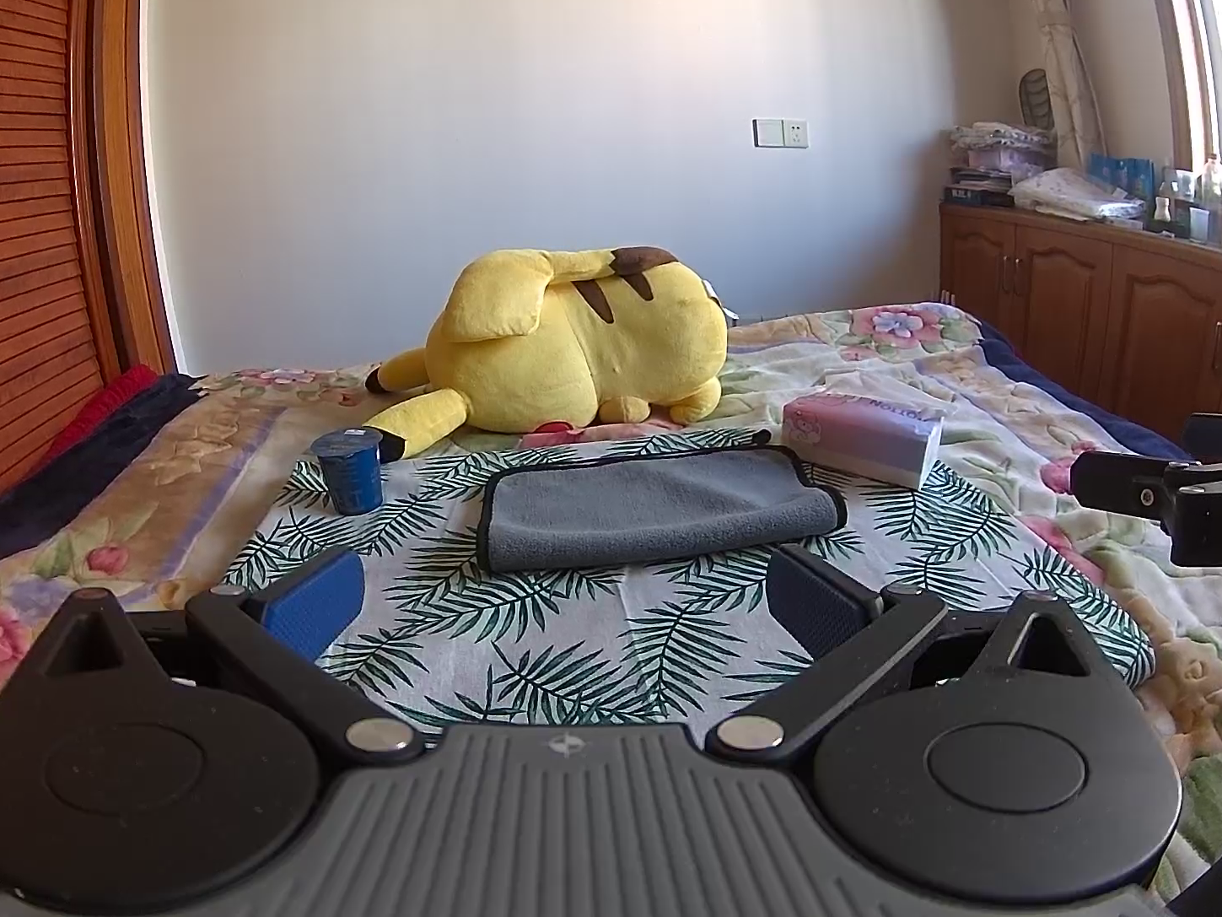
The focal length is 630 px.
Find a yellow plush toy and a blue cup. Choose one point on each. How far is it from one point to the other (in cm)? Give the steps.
Yellow plush toy: pixel (537, 336), depth ≈ 71.5 cm
Blue cup: pixel (350, 466), depth ≈ 52.0 cm
Difference across the image ≈ 20.2 cm
Depth difference = 71.5 - 52.0 = 19.5 cm
Total distance = √(difference across the image² + depth difference²) = √(20.2² + 19.5²) = 28.1 cm
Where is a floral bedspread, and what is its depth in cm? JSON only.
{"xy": [205, 492], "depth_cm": 57.6}
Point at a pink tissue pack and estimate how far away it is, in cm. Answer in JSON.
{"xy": [874, 439], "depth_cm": 52.3}
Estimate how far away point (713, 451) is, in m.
0.600
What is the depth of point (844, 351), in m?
0.948
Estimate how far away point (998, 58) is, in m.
1.492
